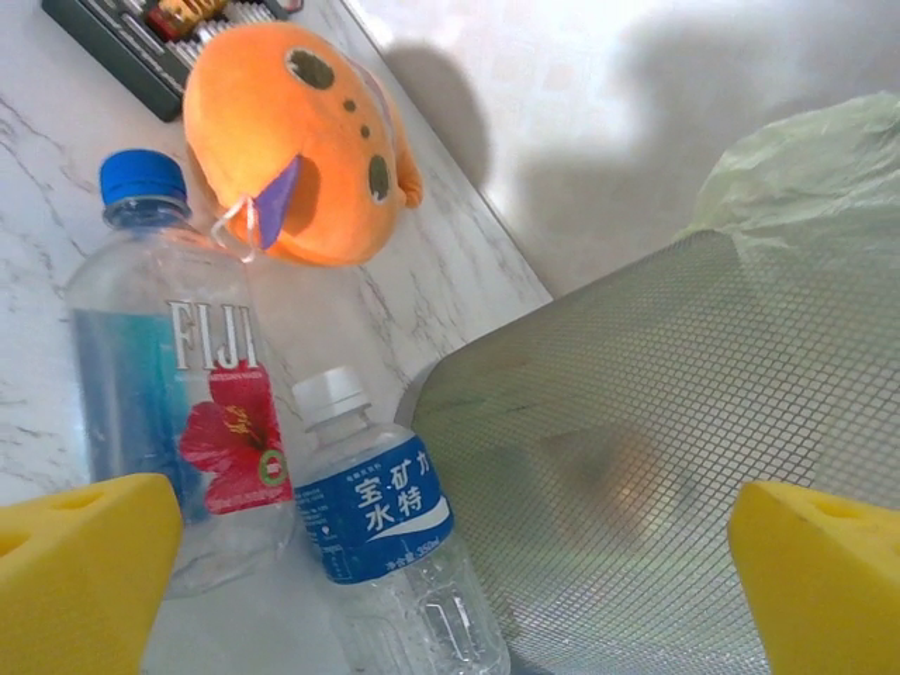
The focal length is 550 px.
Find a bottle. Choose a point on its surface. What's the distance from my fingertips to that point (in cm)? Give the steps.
Where the fingertips would meet: at (453, 506), depth ≈ 9.5 cm
Bottle: at (414, 615), depth ≈ 23.0 cm
Ahead = object depth − fingertip depth = 23.0 − 9.5 = 13.5 cm
Right of the fingertips ≈ -1.5 cm
Down from the fingertips ≈ 8.8 cm
Total distance = √(ahead² + right² + down²) = √(13.5² + (-1.5)² + 8.8²) = 16.2 cm
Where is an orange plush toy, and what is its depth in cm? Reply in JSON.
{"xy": [288, 120], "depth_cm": 22.6}
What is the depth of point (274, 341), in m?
0.284
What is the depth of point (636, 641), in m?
0.240
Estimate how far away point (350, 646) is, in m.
0.256
